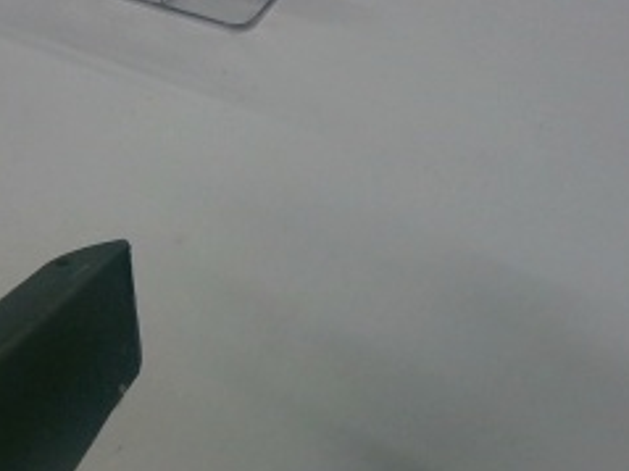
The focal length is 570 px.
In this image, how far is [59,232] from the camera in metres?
0.196

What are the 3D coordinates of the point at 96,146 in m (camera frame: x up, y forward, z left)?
(0.033, 0.215, 0.081)

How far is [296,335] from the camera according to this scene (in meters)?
0.169

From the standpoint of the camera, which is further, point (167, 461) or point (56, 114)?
point (56, 114)

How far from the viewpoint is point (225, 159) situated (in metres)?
0.207

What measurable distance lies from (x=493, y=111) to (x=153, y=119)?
0.420 feet

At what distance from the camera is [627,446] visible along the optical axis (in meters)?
0.145

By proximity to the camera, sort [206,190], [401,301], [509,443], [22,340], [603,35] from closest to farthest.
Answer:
1. [22,340]
2. [509,443]
3. [401,301]
4. [206,190]
5. [603,35]

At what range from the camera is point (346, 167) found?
0.201m

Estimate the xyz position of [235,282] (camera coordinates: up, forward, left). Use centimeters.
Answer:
(-1.5, 18.0, 2.4)

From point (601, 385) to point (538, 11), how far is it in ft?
0.523

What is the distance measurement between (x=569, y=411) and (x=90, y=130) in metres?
0.189

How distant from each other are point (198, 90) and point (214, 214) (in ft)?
0.198

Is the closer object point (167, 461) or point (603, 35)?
point (167, 461)

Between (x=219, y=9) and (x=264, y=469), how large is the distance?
0.631 feet

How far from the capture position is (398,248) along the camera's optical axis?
0.596ft

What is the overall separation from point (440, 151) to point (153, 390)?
122 millimetres

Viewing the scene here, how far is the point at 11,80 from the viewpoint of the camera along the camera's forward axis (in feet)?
0.782

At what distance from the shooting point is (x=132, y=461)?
0.154m

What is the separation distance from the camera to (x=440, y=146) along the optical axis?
0.662 ft

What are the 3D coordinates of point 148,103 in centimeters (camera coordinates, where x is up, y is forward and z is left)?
(5.1, 22.5, 6.4)

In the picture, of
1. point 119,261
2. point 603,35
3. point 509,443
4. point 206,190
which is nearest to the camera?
point 119,261

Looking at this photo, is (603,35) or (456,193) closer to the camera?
(456,193)
